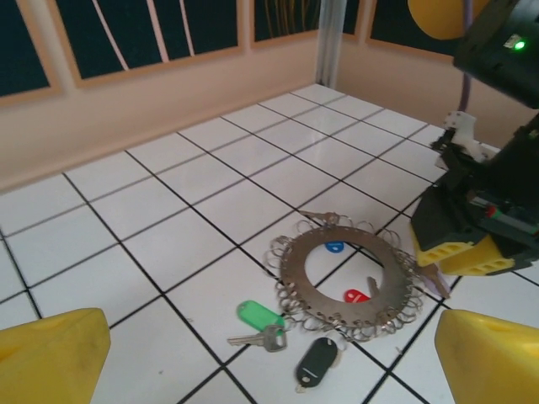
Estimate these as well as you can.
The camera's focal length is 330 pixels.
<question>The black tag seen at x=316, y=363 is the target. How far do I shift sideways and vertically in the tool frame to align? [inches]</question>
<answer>right: 1.5 inches; down: 6.8 inches</answer>
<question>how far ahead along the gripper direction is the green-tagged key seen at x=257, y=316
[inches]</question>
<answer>about 6.6 inches</answer>
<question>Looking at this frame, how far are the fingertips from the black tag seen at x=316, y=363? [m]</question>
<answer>about 0.216 meters</answer>
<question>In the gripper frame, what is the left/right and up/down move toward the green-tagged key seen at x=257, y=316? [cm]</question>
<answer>left: 1.2 centimeters; down: 16.4 centimeters</answer>
